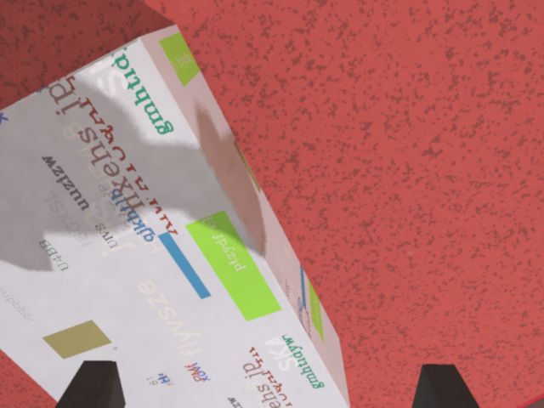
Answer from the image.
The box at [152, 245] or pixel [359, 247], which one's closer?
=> box at [152, 245]
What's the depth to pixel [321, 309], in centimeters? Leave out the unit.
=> 21.6
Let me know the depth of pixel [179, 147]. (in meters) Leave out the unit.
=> 0.130
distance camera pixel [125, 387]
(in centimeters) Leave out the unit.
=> 18.7
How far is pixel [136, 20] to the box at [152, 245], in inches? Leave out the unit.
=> 3.4
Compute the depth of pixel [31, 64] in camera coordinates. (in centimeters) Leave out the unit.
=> 16.4
